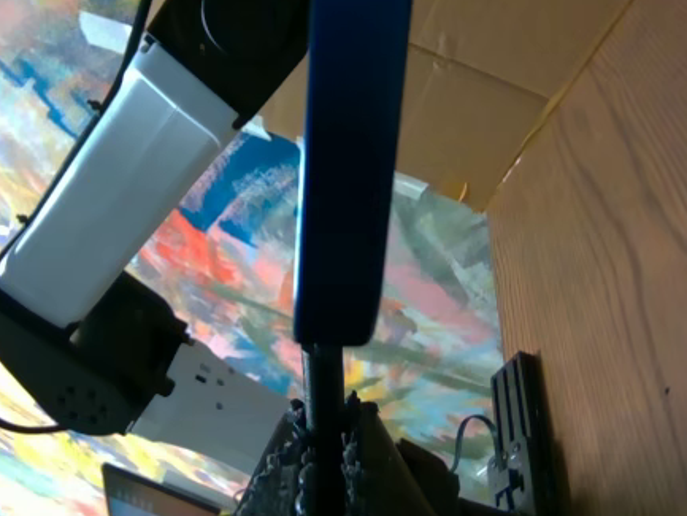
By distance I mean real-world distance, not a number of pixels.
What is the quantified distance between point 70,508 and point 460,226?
227.2 cm

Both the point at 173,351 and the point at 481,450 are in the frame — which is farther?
the point at 481,450

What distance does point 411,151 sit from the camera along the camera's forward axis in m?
0.840

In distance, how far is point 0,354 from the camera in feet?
0.919

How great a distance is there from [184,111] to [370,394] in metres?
1.204

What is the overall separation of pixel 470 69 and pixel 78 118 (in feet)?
2.206

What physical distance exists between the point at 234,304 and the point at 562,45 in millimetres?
828

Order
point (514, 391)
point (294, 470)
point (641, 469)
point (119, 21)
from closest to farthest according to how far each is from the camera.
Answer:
point (294, 470) < point (641, 469) < point (514, 391) < point (119, 21)

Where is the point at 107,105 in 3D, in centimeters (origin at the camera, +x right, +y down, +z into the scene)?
(-11.0, -7.1, 23.3)

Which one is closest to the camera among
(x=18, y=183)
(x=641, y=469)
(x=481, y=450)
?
(x=641, y=469)

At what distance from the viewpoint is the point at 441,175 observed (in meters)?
0.862

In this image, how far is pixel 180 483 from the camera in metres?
1.567

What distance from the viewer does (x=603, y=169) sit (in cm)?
57.9

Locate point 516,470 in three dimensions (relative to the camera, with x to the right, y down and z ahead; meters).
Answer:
(0.161, 0.199, 0.487)

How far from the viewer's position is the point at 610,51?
0.656m

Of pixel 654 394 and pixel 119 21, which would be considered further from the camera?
pixel 119 21

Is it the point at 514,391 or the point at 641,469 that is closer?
the point at 641,469

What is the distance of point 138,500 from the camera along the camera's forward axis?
152.6cm

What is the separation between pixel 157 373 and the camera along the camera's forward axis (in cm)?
34.1

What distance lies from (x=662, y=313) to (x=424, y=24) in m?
0.480

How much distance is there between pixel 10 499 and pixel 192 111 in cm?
280.4

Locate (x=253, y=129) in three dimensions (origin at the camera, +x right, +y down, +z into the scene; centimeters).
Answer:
(-15.5, -21.9, 87.1)

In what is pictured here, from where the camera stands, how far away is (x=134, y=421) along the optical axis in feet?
1.045
